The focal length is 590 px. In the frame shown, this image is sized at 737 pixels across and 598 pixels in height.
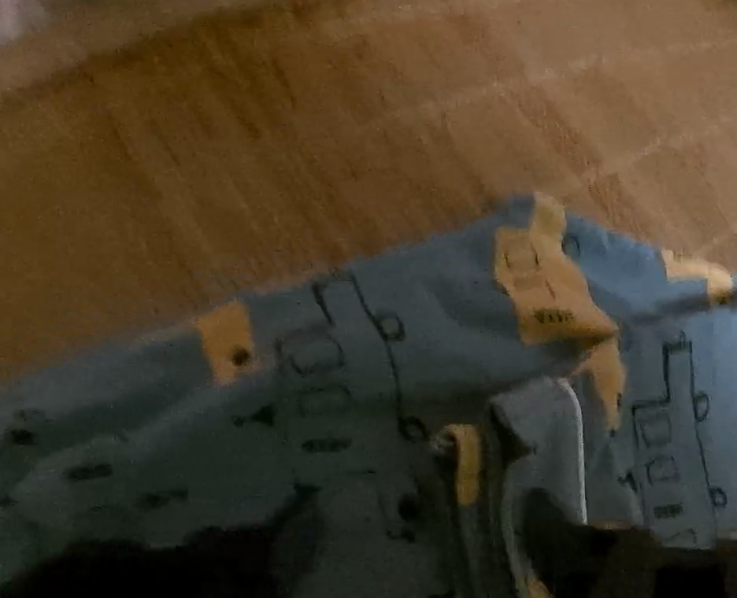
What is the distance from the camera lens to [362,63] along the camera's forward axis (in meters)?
0.258

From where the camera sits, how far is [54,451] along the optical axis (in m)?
0.142

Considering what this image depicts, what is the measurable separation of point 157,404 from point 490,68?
0.736 feet

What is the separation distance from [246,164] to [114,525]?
140mm

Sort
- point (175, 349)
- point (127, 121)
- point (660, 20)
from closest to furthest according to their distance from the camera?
point (175, 349), point (127, 121), point (660, 20)

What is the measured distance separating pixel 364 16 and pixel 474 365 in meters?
0.190

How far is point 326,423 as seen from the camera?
17.5 cm

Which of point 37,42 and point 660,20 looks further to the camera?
point 660,20

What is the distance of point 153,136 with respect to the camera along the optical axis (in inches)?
8.58

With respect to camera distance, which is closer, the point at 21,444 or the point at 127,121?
the point at 21,444

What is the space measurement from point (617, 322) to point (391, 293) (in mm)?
89

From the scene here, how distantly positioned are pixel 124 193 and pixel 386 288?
0.106 metres

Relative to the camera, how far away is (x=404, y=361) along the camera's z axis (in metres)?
0.182

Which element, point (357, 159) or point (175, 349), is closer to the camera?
point (175, 349)

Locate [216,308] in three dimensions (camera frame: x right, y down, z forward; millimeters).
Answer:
(-52, 3, 194)

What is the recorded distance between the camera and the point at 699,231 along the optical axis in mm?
264

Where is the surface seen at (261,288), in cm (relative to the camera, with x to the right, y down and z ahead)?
(-3.7, -0.4, 19.9)

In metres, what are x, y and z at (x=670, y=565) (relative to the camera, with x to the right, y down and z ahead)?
(0.045, 0.039, 0.072)

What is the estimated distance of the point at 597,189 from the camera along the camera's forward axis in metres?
0.258

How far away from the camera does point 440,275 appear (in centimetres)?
20.4

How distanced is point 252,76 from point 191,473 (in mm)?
169

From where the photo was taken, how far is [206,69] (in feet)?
0.779

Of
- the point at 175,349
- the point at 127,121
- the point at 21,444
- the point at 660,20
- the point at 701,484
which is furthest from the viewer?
the point at 660,20
